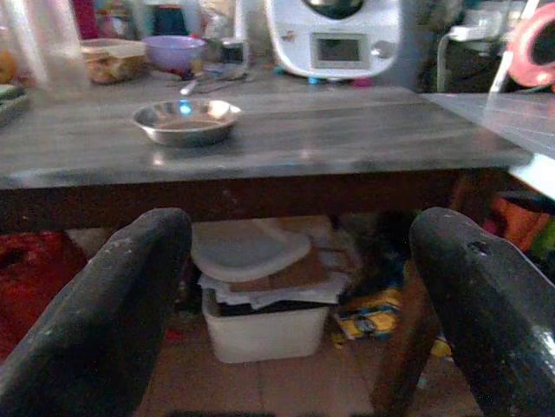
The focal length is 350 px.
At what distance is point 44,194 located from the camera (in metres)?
0.39

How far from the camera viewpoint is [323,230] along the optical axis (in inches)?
40.87

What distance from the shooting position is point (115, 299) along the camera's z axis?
60mm

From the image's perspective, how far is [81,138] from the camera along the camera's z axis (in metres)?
0.45

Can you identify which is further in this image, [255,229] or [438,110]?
[255,229]

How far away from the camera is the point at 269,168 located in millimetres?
394

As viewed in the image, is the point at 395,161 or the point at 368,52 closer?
the point at 395,161

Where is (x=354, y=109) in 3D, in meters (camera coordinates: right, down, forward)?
(0.119, -0.164, 0.589)

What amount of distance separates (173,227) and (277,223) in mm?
929

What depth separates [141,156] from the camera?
0.41 metres

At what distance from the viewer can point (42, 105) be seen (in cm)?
56.3

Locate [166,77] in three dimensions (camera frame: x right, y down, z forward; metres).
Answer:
(-0.245, -0.274, 0.740)

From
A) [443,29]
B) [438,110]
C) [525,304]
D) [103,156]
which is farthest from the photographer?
[443,29]

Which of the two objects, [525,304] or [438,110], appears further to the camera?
[438,110]

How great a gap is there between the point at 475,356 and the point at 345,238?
1.12m

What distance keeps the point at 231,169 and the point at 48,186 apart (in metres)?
0.19

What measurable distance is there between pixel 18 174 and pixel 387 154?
1.336 ft

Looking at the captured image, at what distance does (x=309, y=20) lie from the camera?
2.417 feet

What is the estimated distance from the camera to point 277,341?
919 mm

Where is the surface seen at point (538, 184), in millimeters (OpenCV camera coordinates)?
(315, -29, 435)

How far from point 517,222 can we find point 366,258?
0.45m

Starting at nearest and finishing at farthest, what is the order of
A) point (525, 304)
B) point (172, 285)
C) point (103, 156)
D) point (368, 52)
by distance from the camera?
point (525, 304)
point (172, 285)
point (103, 156)
point (368, 52)

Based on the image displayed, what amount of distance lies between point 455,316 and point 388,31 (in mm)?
804
